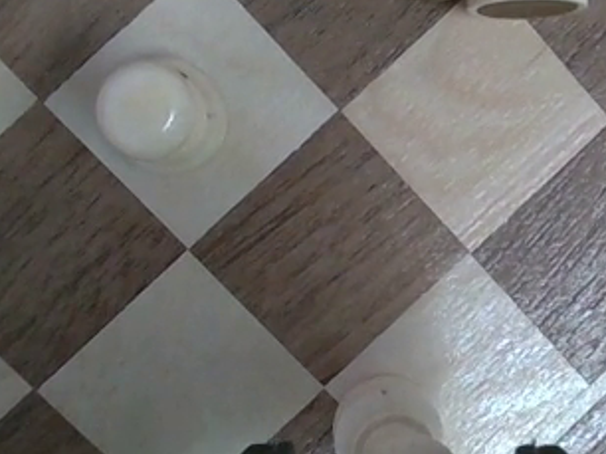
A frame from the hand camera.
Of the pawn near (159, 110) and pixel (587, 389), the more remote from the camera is pixel (587, 389).
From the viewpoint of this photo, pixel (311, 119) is 11.6 centimeters away.
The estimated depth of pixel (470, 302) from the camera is 11.9 centimeters.
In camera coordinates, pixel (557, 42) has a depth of 11.5 centimeters.
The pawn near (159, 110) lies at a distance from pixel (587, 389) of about 8.0 centimeters.
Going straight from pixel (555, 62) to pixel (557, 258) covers 3.1 centimeters.
